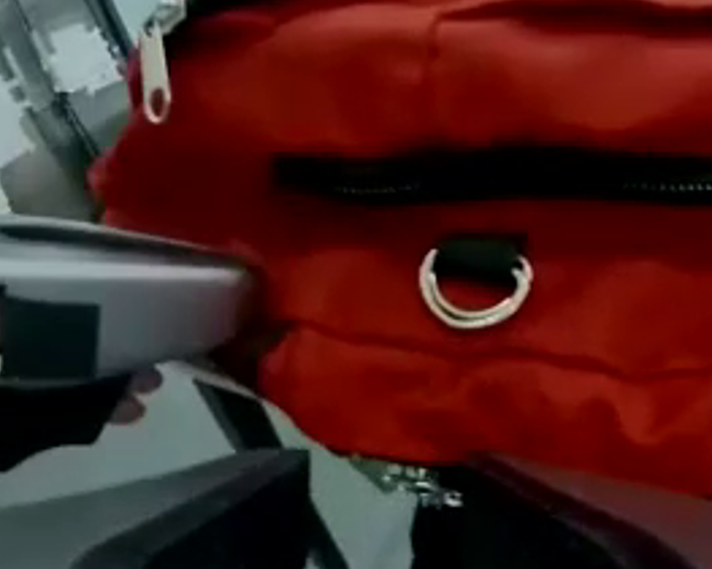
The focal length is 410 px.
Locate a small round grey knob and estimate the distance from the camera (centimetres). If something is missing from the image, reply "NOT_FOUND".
NOT_FOUND
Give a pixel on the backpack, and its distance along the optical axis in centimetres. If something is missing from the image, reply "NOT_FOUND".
x=637, y=239, 10 centimeters
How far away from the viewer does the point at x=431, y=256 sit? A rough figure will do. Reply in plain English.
Maybe 12 centimeters.
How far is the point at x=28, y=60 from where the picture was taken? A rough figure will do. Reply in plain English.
I'd say 217 centimeters.
